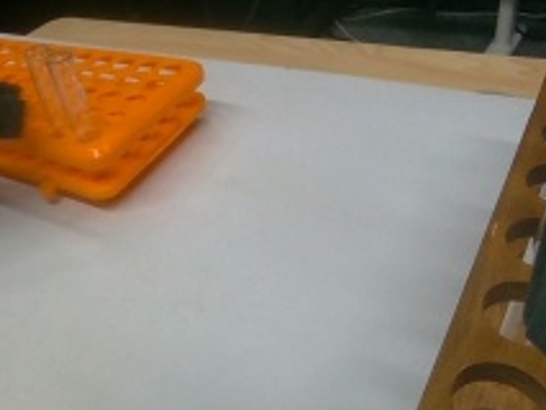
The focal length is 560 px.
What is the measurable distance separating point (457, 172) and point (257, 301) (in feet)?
0.478

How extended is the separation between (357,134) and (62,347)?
0.231 metres

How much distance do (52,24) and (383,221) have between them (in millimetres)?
564

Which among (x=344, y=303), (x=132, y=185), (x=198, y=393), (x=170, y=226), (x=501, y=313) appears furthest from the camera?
(x=132, y=185)

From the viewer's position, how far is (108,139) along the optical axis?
0.325 meters

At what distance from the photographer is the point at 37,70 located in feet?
1.022

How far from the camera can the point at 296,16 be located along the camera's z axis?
1.743 m

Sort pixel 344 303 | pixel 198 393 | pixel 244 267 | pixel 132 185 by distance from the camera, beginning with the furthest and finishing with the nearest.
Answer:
pixel 132 185 > pixel 244 267 > pixel 344 303 > pixel 198 393

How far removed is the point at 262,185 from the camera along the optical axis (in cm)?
35.4

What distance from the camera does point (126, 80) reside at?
1.279 feet

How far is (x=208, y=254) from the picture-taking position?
311mm

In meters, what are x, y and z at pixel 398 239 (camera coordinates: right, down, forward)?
(0.065, 0.018, 0.306)

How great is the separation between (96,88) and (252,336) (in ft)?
0.720

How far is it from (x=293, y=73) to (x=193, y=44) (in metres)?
0.166

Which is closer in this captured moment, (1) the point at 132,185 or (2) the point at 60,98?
(2) the point at 60,98

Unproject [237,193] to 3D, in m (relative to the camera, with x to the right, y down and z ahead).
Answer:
(-0.023, -0.007, 0.351)

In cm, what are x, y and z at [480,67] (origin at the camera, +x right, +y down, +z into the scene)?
(16.5, -11.1, 47.2)

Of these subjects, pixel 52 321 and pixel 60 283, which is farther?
pixel 60 283

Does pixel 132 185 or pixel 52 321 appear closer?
pixel 52 321

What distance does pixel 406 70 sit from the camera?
0.484 m

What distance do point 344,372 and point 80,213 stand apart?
197 millimetres

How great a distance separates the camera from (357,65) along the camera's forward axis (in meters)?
0.503

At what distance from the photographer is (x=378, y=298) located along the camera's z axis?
0.278 m
